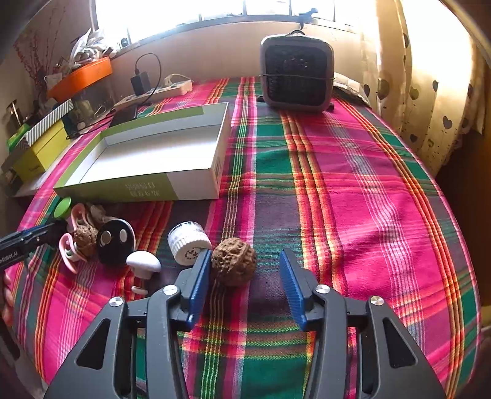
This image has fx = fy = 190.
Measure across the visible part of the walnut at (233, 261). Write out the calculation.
True span: about 3.1 cm
Opposite edges: (233, 237), (233, 287)
Span in the image = 287 - 237 = 50 px
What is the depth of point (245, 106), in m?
0.306
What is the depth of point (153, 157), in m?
0.222
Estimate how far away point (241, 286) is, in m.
0.116
